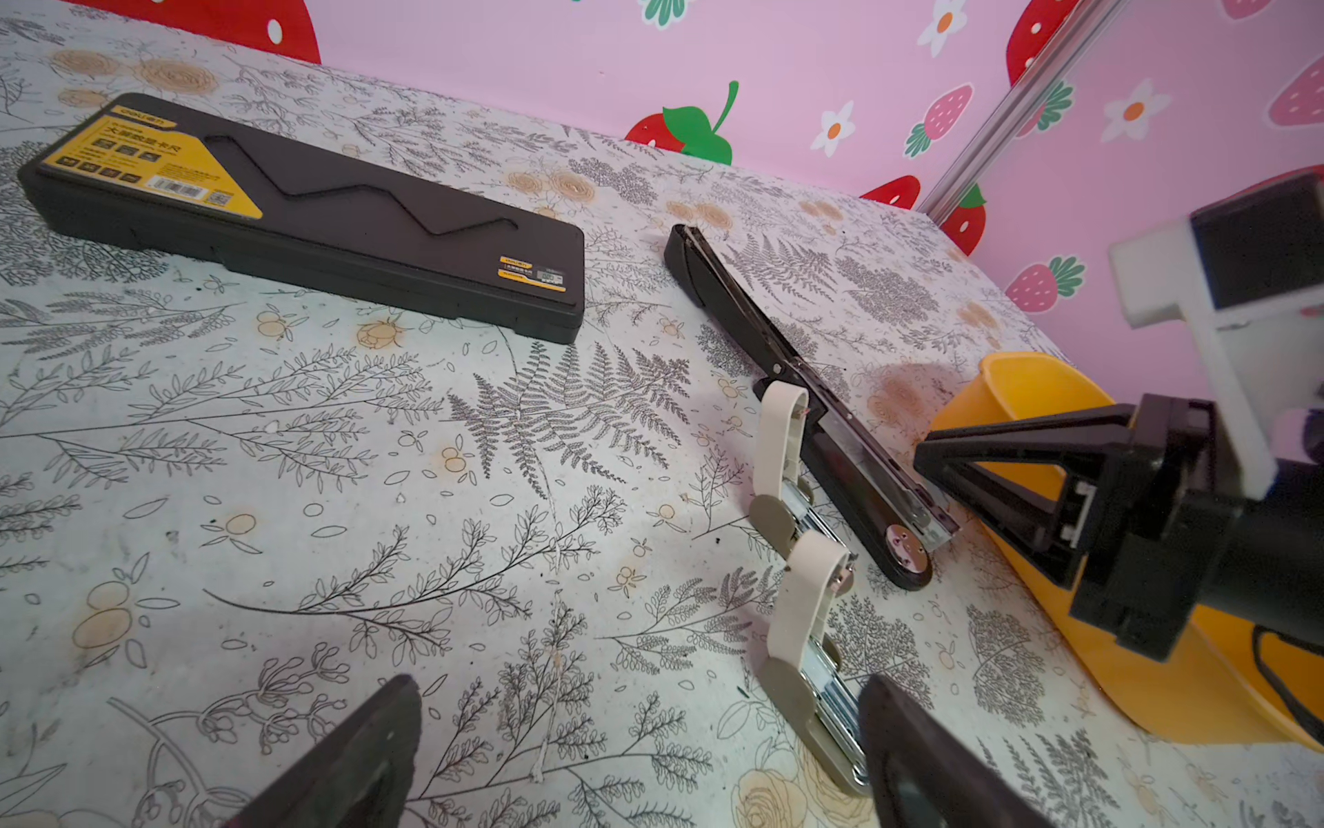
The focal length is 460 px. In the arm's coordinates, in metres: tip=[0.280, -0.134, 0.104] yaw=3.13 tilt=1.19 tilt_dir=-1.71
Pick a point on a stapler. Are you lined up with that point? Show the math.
Stapler: pixel (807, 691)
Where the gripper would land if lowered straight down: (554, 769)
Gap right in the picture ≈ 0.099 m
Gap up in the picture ≈ 0.025 m
Picture right, in the arm's axes = (cos(yaw), sin(yaw)) = (cos(3.13), sin(3.13)) = (-1.000, 0.012)
Picture up, in the arm's axes = (-sin(yaw), cos(yaw)) = (-0.012, -1.000)
Move = gap right × picture right + gap up × picture up = 0.099 × (-1.000, 0.012) + 0.025 × (-0.012, -1.000) = (-0.099, -0.024) m
Target = tip + move = (0.280, -0.134) + (-0.099, -0.024) = (0.181, -0.158) m
Distance to move = √((-0.099)² + (-0.024)²) = 0.102 m
Lined up (within 0.02 m)? 0.102 ≥ 0.02, so no
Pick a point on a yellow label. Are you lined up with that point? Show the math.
Yellow label: pixel (121, 110)
Where the gripper would land if lowered straight down: (554, 769)
Gap right in the picture ≈ -0.254 m
Gap up in the picture ≈ 0.248 m
Picture right, in the arm's axes = (cos(yaw), sin(yaw)) = (cos(3.13), sin(3.13)) = (-1.000, 0.012)
Picture up, in the arm's axes = (-sin(yaw), cos(yaw)) = (-0.012, -1.000)
Move = gap right × picture right + gap up × picture up = -0.254 × (-1.000, 0.012) + 0.248 × (-0.012, -1.000) = (0.251, -0.251) m
Target = tip + move = (0.280, -0.134) + (0.251, -0.251) = (0.531, -0.385) m
Distance to move = √(0.251² + (-0.251)²) = 0.355 m
Lined up (within 0.02 m)? 0.355 ≥ 0.02, so no
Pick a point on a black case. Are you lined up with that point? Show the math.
Black case: pixel (360, 231)
Where the gripper would land if lowered straight down: (554, 769)
Gap right in the picture ≈ -0.133 m
Gap up in the picture ≈ 0.214 m
Picture right, in the arm's axes = (cos(yaw), sin(yaw)) = (cos(3.13), sin(3.13)) = (-1.000, 0.012)
Picture up, in the arm's axes = (-sin(yaw), cos(yaw)) = (-0.012, -1.000)
Move = gap right × picture right + gap up × picture up = -0.133 × (-1.000, 0.012) + 0.214 × (-0.012, -1.000) = (0.130, -0.216) m
Target = tip + move = (0.280, -0.134) + (0.130, -0.216) = (0.410, -0.350) m
Distance to move = √(0.130² + (-0.216)²) = 0.252 m
Lined up (within 0.02 m)? 0.252 ≥ 0.02, so no
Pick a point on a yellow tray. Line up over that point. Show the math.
Yellow tray: pixel (1183, 697)
Where the gripper would land if lowered straight down: (554, 769)
Gap right in the picture ≈ 0.322 m
Gap up in the picture ≈ 0.033 m
Picture right, in the arm's axes = (cos(yaw), sin(yaw)) = (cos(3.13), sin(3.13)) = (-1.000, 0.012)
Picture up, in the arm's axes = (-sin(yaw), cos(yaw)) = (-0.012, -1.000)
Move = gap right × picture right + gap up × picture up = 0.322 × (-1.000, 0.012) + 0.033 × (-0.012, -1.000) = (-0.322, -0.029) m
Target = tip + move = (0.280, -0.134) + (-0.322, -0.029) = (-0.042, -0.163) m
Distance to move = √((-0.322)² + (-0.029)²) = 0.323 m
Lined up before moving (within 0.02 m)? 0.323 ≥ 0.02, so no
